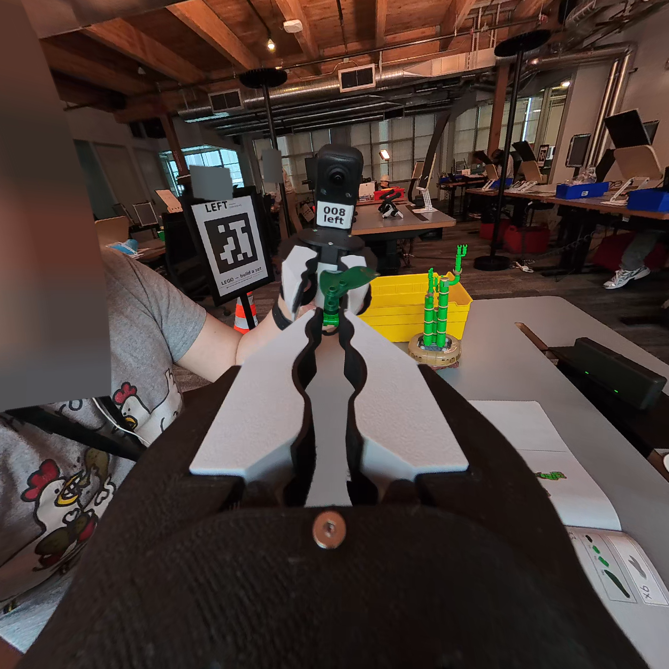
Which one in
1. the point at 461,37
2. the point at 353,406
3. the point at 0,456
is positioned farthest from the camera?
the point at 461,37

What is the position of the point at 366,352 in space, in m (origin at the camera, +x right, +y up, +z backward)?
(0.012, -0.007, -0.101)

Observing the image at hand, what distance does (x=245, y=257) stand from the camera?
0.912m

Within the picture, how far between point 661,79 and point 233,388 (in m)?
7.798

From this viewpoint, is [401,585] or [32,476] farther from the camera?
[32,476]

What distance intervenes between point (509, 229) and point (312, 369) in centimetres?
425.0

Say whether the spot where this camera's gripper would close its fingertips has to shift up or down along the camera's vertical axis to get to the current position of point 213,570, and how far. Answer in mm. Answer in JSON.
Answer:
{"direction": "down", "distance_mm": 51}

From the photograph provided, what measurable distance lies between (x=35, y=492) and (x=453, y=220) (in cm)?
193.4

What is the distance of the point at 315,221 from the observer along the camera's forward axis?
32.4cm

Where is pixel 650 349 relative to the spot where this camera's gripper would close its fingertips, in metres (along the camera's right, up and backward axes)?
(1.864, -0.103, -1.504)

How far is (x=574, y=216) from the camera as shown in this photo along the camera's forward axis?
233.9cm

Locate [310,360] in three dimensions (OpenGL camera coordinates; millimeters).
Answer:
(-9, -10, -105)

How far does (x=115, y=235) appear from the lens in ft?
7.691

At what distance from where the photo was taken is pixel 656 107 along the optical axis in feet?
14.785

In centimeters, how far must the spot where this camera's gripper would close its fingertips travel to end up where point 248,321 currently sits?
90.5

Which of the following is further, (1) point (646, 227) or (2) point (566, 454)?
(1) point (646, 227)

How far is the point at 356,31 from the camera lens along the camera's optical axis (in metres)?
4.883

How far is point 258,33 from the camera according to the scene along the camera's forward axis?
178.75 inches

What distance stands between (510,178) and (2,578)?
204.10 inches

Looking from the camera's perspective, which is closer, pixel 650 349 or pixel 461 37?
pixel 650 349

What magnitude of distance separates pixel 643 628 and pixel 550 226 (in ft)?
15.523

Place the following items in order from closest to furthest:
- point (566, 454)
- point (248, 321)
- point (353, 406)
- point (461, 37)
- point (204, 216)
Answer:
point (353, 406), point (566, 454), point (204, 216), point (248, 321), point (461, 37)

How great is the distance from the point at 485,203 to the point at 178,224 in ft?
13.427

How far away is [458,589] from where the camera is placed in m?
0.043

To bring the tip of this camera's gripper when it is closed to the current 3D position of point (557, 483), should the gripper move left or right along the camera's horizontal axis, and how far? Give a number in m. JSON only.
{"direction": "right", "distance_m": 0.269}

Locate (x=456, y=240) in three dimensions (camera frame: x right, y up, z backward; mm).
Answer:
(1985, 1532, -4562)

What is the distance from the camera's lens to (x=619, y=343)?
57.6 centimetres
